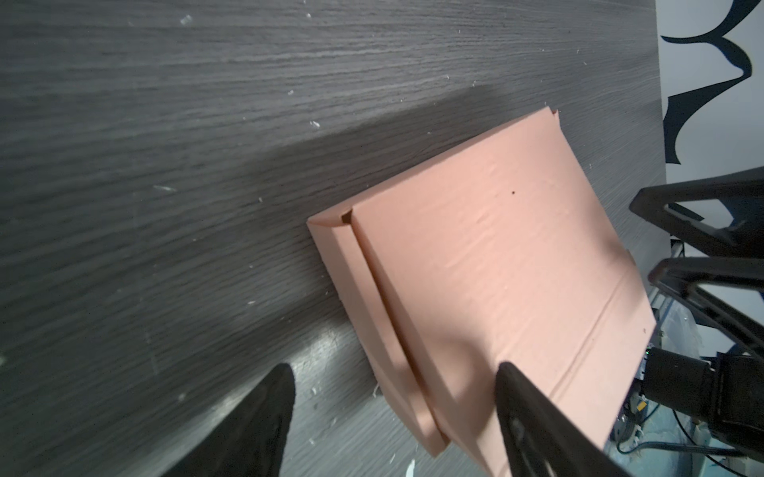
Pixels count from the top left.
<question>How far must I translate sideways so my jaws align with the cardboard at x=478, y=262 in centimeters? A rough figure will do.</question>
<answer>4 centimeters right</answer>
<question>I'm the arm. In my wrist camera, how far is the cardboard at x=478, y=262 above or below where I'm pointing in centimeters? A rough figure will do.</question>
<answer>3 centimeters up</answer>
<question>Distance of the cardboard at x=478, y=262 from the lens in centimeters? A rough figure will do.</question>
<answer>11 centimeters</answer>
